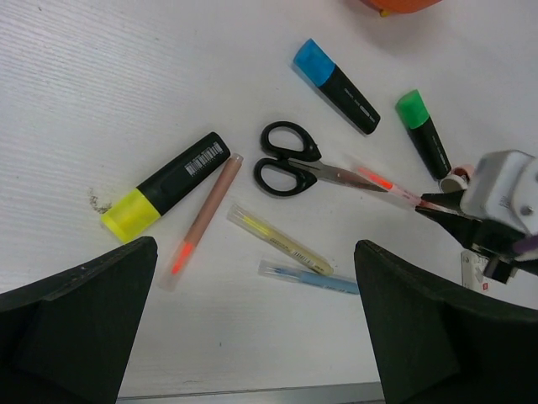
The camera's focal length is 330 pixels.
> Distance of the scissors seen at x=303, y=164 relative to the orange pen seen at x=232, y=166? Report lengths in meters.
~0.069m
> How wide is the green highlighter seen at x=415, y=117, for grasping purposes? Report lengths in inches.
~1.1in
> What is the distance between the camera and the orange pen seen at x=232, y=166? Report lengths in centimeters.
~26.4cm
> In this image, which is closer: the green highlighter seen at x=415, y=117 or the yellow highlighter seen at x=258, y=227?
The yellow highlighter
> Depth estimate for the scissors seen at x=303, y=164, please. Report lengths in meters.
~0.297m
